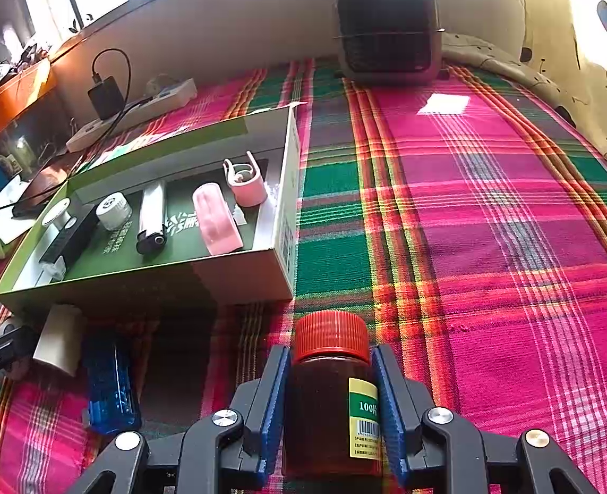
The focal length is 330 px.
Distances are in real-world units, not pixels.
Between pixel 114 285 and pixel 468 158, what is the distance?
23.8 centimetres

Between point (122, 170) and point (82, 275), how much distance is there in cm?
10.8

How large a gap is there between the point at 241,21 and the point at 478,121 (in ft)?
1.394

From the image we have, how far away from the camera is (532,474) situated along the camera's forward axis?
0.147 ft

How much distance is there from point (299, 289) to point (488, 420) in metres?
0.104

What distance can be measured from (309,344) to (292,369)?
1.1 cm

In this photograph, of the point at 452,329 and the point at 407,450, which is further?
the point at 452,329

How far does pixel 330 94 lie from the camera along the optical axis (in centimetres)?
33.8

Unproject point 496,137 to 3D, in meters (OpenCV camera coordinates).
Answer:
(0.155, -0.093, 0.223)

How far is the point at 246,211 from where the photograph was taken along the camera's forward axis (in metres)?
0.207

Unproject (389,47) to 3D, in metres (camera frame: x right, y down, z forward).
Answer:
(0.087, -0.216, 0.296)

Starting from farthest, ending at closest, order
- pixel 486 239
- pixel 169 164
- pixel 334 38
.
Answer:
pixel 334 38 > pixel 169 164 > pixel 486 239

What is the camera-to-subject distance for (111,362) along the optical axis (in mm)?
135

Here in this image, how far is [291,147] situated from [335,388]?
0.500 ft

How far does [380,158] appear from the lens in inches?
8.79

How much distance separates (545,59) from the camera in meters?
0.354

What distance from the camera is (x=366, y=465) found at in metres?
0.079

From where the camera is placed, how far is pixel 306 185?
0.217 metres

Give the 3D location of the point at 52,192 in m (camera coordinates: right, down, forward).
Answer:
(-0.333, -0.079, 0.334)

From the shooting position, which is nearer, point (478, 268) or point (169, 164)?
point (478, 268)

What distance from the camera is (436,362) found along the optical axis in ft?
0.384

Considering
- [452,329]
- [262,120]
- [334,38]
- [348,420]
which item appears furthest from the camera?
[334,38]

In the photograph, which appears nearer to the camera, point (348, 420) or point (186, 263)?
point (348, 420)
